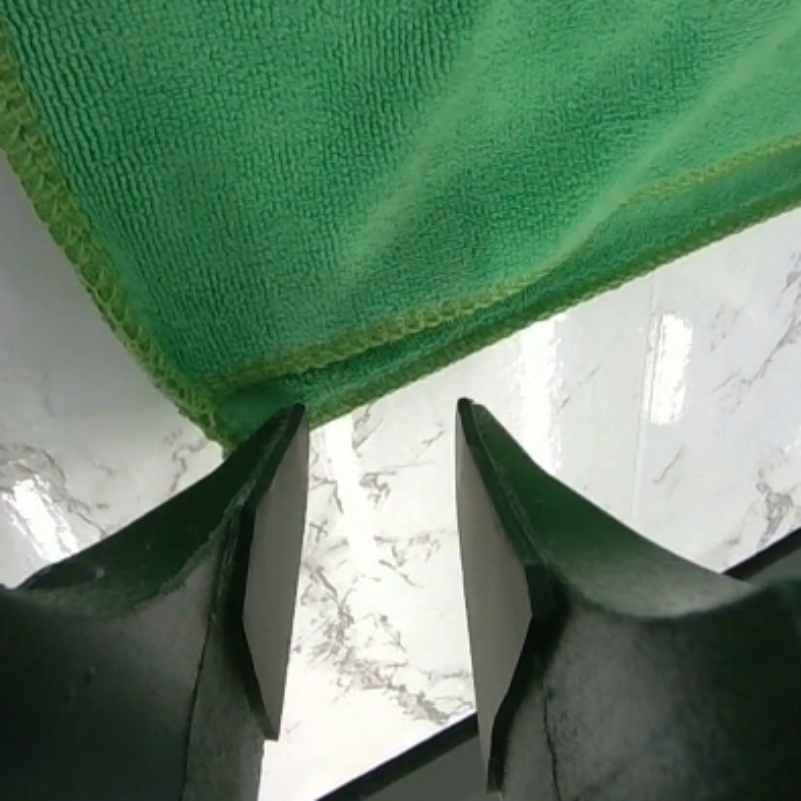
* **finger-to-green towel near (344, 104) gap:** 2 inches
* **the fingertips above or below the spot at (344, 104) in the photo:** below
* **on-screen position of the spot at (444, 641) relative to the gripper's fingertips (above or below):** below
